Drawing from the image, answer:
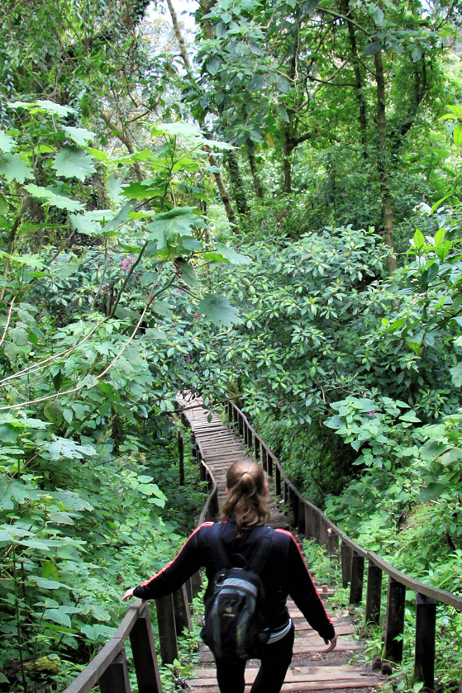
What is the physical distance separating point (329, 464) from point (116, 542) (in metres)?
6.92

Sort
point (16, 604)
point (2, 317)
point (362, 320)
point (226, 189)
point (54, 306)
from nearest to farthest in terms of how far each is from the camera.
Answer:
point (16, 604), point (2, 317), point (54, 306), point (362, 320), point (226, 189)

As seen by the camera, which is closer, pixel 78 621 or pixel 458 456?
pixel 78 621

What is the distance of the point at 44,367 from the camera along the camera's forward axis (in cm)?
357

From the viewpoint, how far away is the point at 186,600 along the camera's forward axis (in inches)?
293

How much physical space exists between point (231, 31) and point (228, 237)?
576 cm

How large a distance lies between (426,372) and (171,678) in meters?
5.78

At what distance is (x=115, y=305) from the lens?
366 cm

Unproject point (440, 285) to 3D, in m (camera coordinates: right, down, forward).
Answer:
(1.03, -0.30, 3.87)

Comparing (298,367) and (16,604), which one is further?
(298,367)

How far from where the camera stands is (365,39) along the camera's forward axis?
13427 millimetres

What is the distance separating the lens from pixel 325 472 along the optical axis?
40.9 feet

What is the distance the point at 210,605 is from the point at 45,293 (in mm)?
4718

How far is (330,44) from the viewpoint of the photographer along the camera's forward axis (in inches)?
546

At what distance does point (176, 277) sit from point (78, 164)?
1.78 ft

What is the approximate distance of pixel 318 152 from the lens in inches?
615

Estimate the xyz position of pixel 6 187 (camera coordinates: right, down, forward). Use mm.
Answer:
(-1085, -770, 3987)

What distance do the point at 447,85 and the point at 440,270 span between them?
38.5ft

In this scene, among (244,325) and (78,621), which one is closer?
(78,621)

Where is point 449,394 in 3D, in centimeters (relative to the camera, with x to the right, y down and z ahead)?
(268, 59, 966)

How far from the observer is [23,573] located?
366cm

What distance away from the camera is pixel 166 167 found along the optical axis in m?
2.67

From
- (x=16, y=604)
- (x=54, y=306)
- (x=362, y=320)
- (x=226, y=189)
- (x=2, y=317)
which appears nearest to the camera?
(x=16, y=604)
